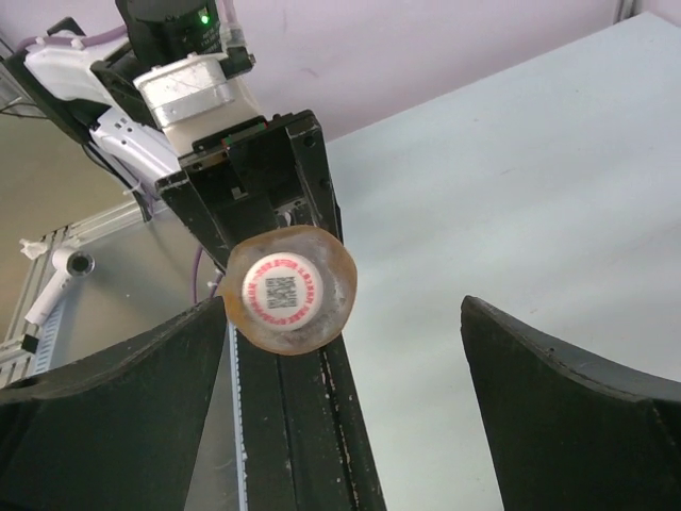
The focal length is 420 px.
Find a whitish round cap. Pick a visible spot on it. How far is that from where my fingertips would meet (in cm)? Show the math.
Where the fingertips would meet: pixel (341, 305), depth ≈ 14.9 cm
Whitish round cap: pixel (282, 292), depth ≈ 15.8 cm
Forward = object depth − fingertip depth = 15.8 − 14.9 = 0.9 cm
Right of the fingertips ≈ -2.3 cm
Down from the fingertips ≈ -0.4 cm
Distance = √(forward² + right² + down²) = √(0.9² + (-2.3)² + (-0.4)²) = 2.5 cm
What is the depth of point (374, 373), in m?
0.519
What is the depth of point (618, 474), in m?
0.064
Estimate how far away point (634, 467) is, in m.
0.061
